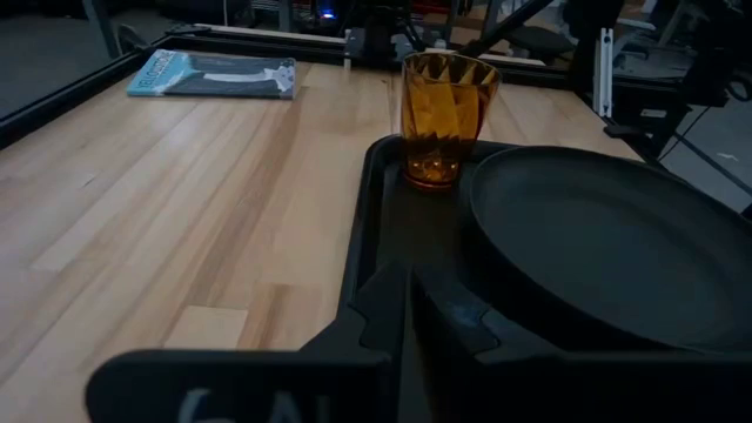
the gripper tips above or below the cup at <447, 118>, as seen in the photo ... below
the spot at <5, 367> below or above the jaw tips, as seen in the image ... below
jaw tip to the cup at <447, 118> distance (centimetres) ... 26.3
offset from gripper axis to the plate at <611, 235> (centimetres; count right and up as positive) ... [+21.9, -9.1]
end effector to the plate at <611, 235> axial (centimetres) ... 24.9
